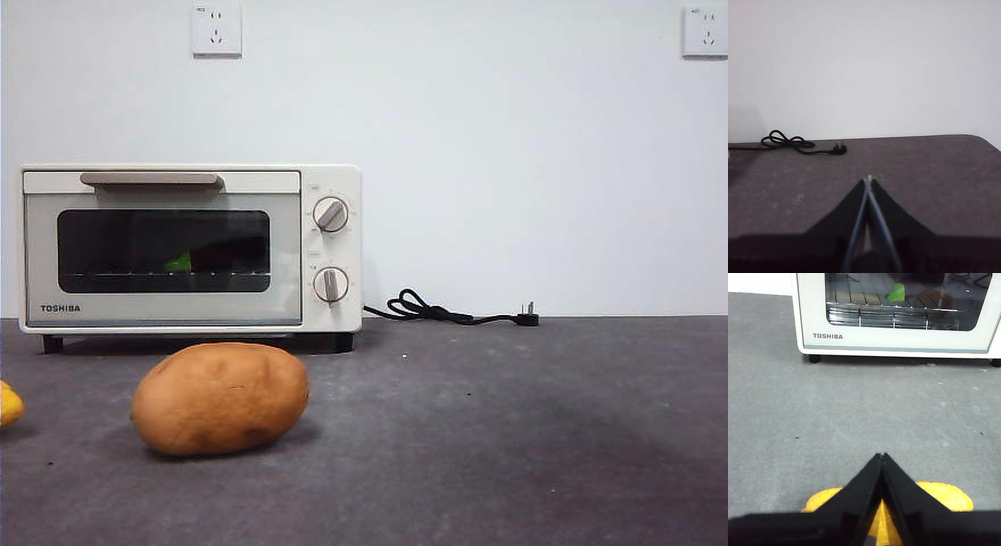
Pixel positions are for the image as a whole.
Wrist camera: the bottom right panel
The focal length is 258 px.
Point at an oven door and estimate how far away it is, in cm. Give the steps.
Pixel: (910, 341)
Endpoints: (800, 313), (1000, 313)
Size in pixels = 1000 - 800 = 200 px
True size: about 28.7 cm
Depth = focal length * true size / size in pixels = 258 * 28.7 / 200 = 37.0 cm
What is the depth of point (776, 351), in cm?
43.3
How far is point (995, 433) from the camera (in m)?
0.324
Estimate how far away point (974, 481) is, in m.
0.263
